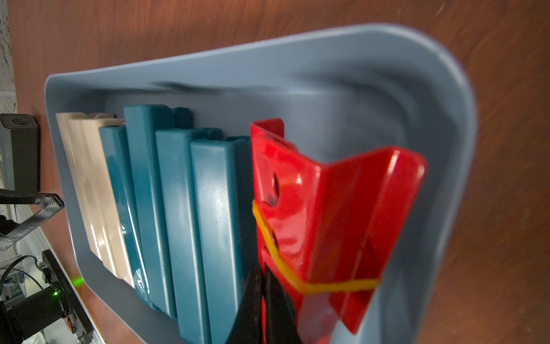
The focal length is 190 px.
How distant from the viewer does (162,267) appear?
0.127m

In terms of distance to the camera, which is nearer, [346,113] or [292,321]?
[292,321]

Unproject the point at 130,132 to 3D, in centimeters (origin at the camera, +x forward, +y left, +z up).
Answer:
(11.6, 8.3, 2.2)

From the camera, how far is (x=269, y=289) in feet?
0.234

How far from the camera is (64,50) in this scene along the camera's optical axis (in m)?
0.225

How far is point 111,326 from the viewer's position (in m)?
0.310

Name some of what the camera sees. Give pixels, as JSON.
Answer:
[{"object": "red pruning pliers", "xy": [327, 208]}, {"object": "light blue storage box", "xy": [417, 89]}]

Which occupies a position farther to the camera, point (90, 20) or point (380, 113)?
point (90, 20)

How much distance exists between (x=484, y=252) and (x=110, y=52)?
0.940 ft

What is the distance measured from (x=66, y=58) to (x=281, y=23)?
27.6cm

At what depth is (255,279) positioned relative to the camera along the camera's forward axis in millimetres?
80

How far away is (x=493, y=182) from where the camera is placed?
7.2cm

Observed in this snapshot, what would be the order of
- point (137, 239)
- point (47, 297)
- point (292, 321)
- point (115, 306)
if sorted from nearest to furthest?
1. point (292, 321)
2. point (137, 239)
3. point (115, 306)
4. point (47, 297)

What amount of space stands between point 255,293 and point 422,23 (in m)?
0.117

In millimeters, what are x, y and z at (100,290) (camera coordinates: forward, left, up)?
(185, 162, -108)

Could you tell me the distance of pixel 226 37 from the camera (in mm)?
116

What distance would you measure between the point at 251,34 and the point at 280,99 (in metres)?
0.038

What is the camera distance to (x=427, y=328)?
0.091m
